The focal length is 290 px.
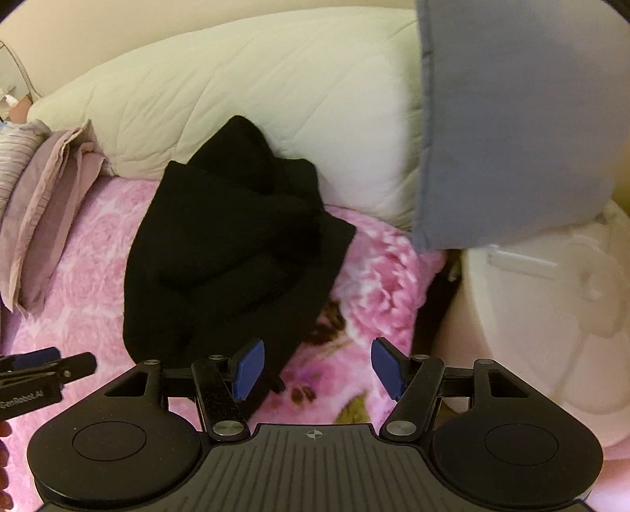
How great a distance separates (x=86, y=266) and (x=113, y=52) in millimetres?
582

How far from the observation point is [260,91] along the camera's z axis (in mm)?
357

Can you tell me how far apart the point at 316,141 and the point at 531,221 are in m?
0.34

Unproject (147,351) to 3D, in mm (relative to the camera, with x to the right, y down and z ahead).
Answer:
(-202, 106, 308)

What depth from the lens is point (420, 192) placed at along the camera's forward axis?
0.34m

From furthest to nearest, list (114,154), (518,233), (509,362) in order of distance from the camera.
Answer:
(114,154) → (518,233) → (509,362)

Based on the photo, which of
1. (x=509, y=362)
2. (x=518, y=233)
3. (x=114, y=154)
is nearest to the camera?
(x=509, y=362)

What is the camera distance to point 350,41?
0.29 m

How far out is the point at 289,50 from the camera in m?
0.32

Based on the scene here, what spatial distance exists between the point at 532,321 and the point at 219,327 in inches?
16.34

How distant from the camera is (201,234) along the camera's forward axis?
1.027 feet

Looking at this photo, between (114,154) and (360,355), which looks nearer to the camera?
(360,355)

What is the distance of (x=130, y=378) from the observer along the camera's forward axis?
72 mm

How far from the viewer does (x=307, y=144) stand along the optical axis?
0.39 metres

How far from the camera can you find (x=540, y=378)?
279mm

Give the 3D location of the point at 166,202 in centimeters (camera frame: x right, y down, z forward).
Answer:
(-18.1, -8.0, 32.6)

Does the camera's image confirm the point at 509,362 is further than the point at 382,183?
No

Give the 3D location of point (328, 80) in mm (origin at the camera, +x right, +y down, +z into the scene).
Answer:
(21, -242, 325)

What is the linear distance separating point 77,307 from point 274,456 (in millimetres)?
634

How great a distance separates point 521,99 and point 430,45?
0.13m

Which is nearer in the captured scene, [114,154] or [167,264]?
[167,264]

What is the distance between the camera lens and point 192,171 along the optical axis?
1.066ft

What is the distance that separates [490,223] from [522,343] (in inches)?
6.72
